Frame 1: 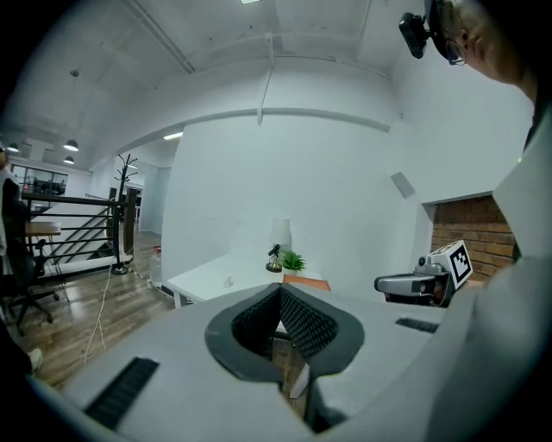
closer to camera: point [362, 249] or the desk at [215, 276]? desk at [215, 276]
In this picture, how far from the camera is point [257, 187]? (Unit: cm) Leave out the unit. 107
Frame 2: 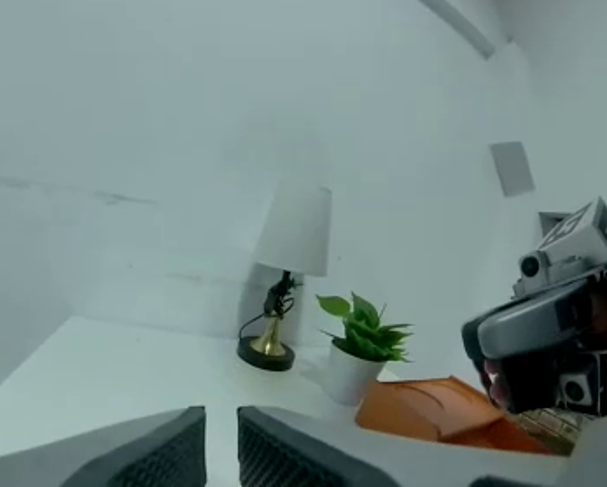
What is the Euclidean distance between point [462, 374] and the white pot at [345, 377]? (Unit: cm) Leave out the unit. 100
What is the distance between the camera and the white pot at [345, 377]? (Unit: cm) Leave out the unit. 45
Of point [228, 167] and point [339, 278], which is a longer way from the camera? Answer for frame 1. point [228, 167]
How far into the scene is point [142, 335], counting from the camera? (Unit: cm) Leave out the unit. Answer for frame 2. 46
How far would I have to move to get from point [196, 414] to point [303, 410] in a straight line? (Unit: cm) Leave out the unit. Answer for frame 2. 37
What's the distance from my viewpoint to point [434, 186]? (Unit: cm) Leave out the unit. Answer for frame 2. 92
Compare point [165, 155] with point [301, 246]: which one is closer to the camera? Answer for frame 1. point [301, 246]
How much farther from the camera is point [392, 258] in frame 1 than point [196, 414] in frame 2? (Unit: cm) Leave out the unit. 80
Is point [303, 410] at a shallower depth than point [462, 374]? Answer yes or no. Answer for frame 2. yes
